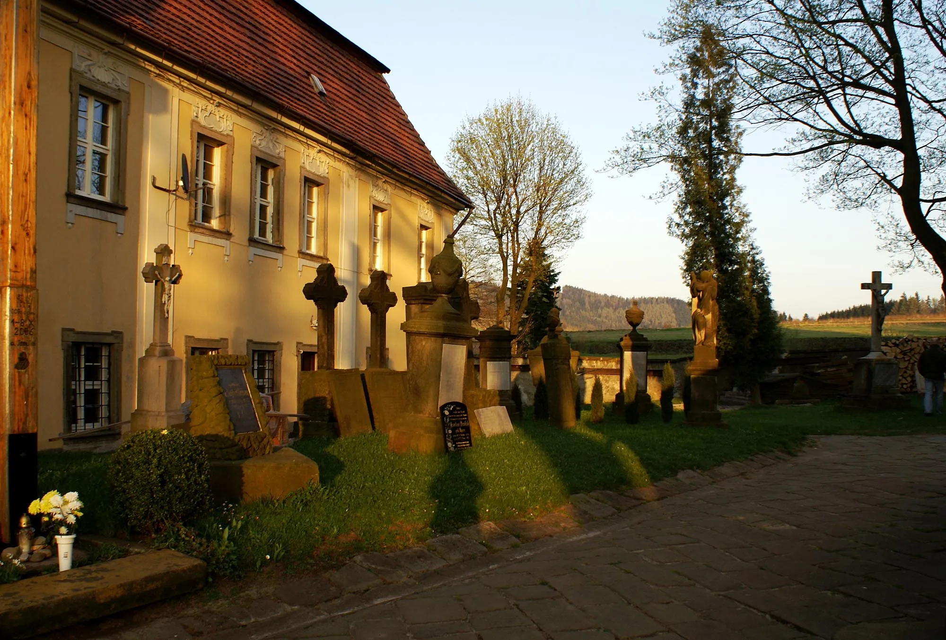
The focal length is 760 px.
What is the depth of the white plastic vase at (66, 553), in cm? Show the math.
Edges: (65, 534), (67, 570)
Actual span ~ 23.5 cm
Span in the image = sqrt((67 - 65)**2 + (570 - 534)**2) = 36 px
Depth = focal length * actual span / span in the image = 760 * 23.5 / 36 = 496.1 cm
